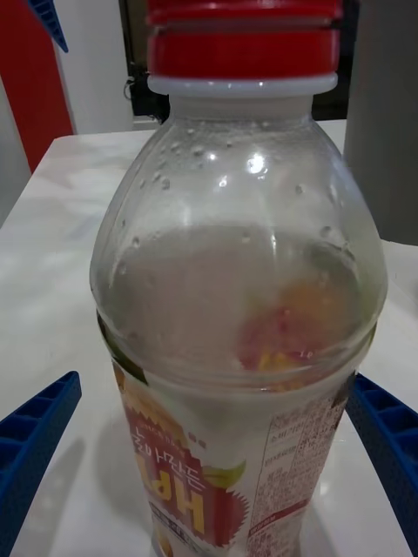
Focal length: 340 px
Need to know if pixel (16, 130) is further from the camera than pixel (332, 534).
yes
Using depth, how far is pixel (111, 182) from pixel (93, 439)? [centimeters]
45.3 cm
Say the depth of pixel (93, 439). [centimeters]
19.9 cm
